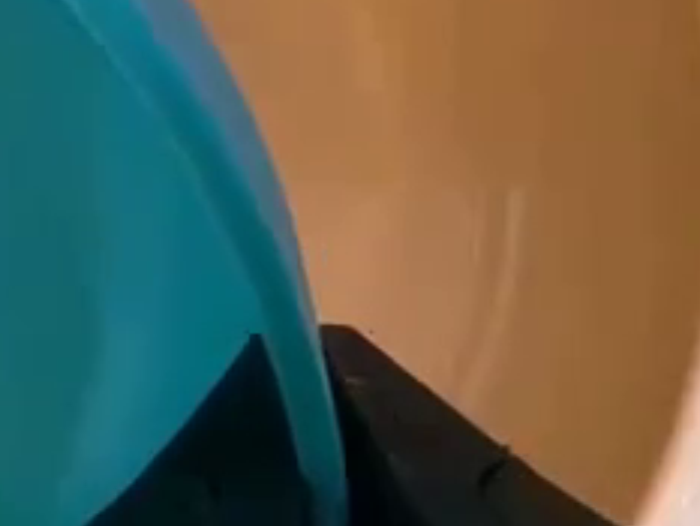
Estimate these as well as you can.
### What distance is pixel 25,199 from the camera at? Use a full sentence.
Pixel 25,199 appears at a camera distance of 11.6 centimeters.

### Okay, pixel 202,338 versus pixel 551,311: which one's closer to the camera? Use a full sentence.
Of the two, pixel 202,338 and pixel 551,311, the one nearest the camera is pixel 202,338.

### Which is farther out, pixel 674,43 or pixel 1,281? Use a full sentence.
Comparing pixel 674,43 with pixel 1,281, the object at greater depth is pixel 674,43.

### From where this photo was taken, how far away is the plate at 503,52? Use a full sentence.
The camera is separated from the plate at 503,52 by 16.3 centimeters.

